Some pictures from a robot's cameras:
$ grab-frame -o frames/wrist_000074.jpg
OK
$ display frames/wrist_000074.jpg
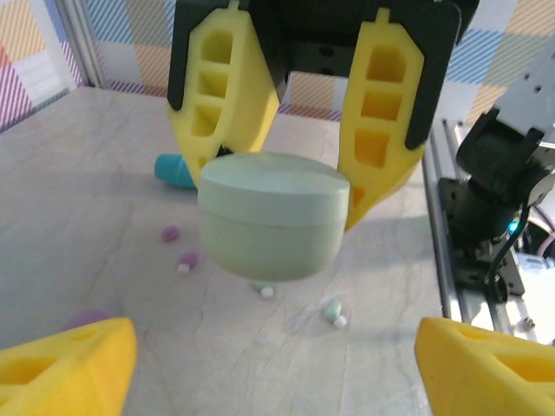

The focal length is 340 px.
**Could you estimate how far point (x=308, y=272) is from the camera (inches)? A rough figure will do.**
3

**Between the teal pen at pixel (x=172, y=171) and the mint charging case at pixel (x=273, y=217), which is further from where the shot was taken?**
teal pen

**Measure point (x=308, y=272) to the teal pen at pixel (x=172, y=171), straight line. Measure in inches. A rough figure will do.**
16

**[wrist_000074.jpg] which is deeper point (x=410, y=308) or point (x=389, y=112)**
point (x=410, y=308)

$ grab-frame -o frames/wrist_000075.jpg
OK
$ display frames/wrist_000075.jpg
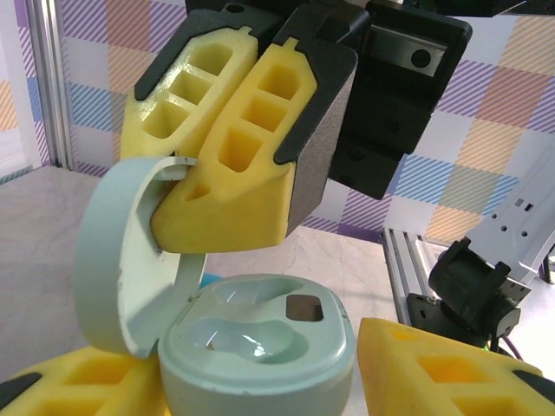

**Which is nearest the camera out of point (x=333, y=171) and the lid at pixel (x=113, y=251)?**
lid at pixel (x=113, y=251)

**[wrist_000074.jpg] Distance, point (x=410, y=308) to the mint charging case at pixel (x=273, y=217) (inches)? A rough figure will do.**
13

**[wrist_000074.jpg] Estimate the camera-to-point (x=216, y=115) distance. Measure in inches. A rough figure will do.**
4

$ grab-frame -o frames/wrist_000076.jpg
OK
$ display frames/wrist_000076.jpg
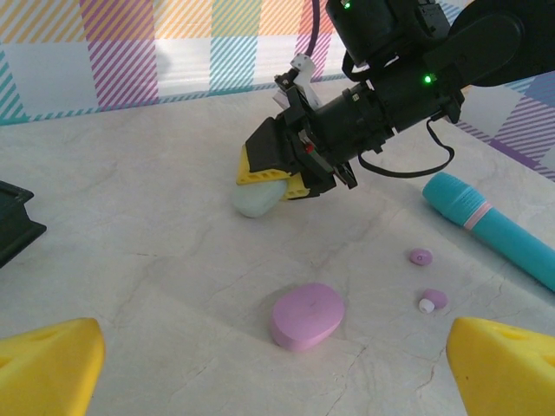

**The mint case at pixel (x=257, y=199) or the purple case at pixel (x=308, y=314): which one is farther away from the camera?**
mint case

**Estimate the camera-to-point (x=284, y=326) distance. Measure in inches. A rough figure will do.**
10

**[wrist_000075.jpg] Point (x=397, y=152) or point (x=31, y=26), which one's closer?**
point (x=397, y=152)

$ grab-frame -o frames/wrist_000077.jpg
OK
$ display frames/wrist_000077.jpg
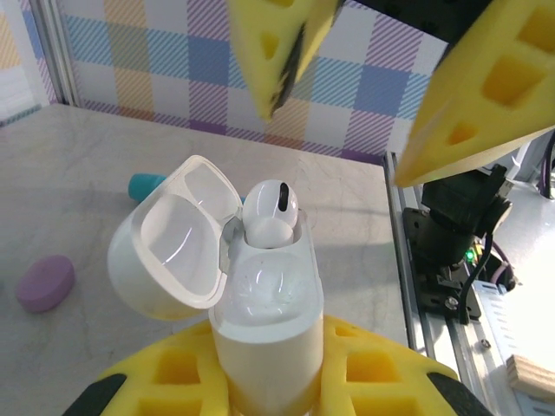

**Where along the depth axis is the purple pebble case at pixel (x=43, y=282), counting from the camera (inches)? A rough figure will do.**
13

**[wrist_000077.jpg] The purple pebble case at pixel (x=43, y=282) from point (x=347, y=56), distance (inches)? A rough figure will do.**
24

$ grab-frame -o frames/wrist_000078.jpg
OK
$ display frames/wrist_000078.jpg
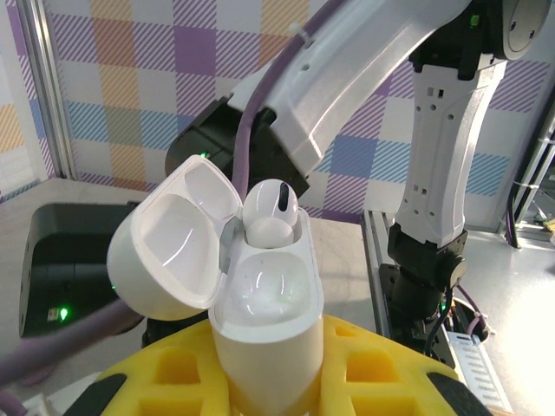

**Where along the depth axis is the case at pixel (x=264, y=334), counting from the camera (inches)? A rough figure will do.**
2

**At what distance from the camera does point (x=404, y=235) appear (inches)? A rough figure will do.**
17

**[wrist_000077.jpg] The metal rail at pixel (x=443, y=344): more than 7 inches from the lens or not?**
Yes

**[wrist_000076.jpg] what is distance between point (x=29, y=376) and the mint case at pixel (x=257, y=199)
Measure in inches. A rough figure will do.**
11

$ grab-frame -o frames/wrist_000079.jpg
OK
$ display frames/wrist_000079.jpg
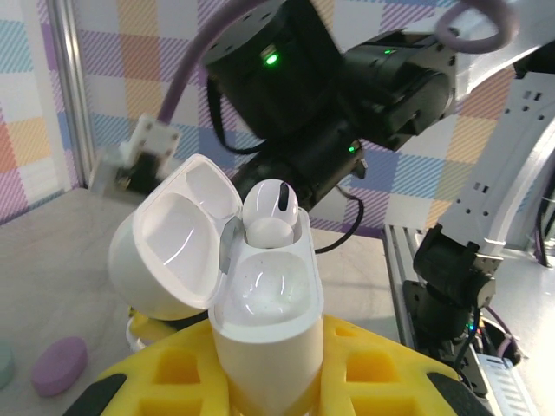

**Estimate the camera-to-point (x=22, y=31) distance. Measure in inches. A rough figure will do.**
26

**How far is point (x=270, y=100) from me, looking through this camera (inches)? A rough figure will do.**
8

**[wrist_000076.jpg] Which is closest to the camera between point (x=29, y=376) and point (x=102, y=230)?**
point (x=29, y=376)

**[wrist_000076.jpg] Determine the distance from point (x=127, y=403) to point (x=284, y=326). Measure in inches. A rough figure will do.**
4

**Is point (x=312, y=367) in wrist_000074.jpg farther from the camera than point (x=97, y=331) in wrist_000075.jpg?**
Yes

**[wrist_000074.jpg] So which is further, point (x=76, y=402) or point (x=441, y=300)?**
point (x=441, y=300)

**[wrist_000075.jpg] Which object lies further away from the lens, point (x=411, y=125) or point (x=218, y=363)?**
point (x=411, y=125)

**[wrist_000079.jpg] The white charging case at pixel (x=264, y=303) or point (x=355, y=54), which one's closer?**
white charging case at pixel (x=264, y=303)

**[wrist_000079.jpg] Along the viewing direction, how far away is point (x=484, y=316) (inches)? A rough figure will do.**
20

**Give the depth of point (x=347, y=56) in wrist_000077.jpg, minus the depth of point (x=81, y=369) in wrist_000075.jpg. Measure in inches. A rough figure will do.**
23

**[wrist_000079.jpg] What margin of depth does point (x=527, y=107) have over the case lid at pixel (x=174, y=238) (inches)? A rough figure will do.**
11

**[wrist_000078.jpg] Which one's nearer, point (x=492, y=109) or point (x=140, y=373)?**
point (x=140, y=373)

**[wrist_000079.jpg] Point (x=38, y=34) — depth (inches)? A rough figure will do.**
27

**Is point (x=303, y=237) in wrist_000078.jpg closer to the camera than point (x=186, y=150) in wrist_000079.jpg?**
Yes

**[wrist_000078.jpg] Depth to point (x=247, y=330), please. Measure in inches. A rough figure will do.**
2

